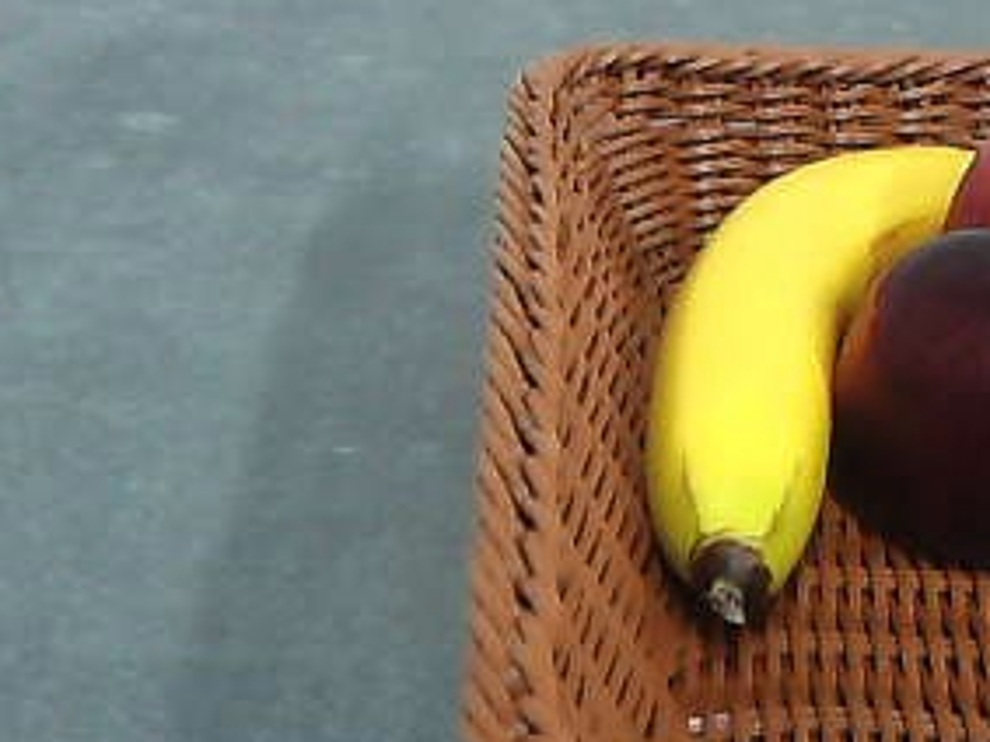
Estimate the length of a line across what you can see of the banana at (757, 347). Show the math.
Real size ≈ 4.0 cm
Edges: (668, 310), (832, 379)
Size in pixels = √((832 − 668)² + (379 − 310)²) = 178 px
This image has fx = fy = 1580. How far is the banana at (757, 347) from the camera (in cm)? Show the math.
Depth = focal length × real size ÷ size in pixels = 1580 × 4.0 ÷ 178 = 35.5 cm
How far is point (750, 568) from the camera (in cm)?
28.2
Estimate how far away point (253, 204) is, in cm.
49.0
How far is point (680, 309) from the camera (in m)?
0.34
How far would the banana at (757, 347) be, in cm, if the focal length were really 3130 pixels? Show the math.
Depth = focal length × real size ÷ size in pixels = 3130 × 4.0 ÷ 178 = 70.3 cm
